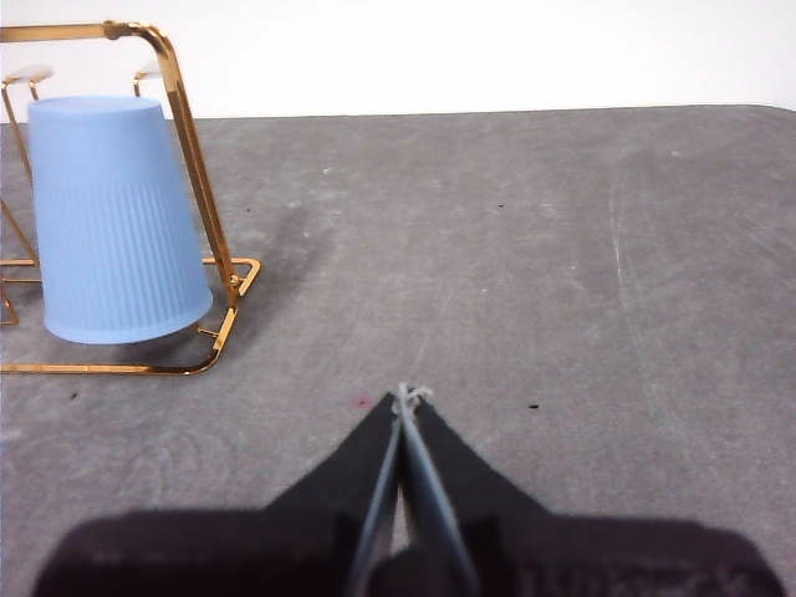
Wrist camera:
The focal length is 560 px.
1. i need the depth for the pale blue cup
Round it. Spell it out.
Twenty-six centimetres
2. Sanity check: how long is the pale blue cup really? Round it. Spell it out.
Eleven centimetres
